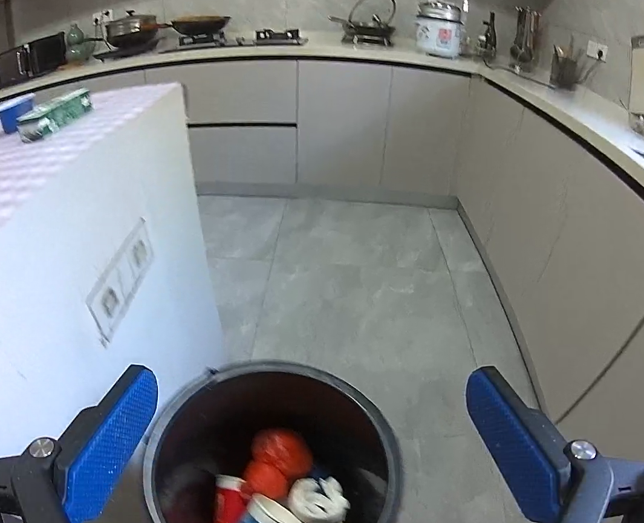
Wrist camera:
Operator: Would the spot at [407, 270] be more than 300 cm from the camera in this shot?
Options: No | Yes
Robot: No
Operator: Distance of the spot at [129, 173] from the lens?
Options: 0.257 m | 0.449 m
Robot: 0.449 m
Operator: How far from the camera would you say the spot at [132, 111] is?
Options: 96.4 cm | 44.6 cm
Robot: 44.6 cm
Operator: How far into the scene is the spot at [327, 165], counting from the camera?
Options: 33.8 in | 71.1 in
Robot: 71.1 in
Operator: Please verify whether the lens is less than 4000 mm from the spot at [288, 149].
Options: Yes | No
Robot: Yes
